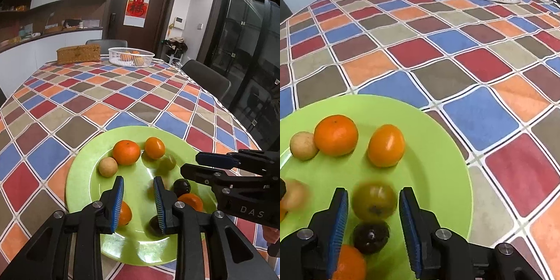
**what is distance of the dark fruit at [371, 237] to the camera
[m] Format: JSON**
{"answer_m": 0.131}

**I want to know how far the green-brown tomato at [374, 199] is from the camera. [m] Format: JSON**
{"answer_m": 0.145}

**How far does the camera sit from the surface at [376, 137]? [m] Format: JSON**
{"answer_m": 0.175}

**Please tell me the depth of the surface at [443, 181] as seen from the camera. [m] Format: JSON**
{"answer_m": 0.169}

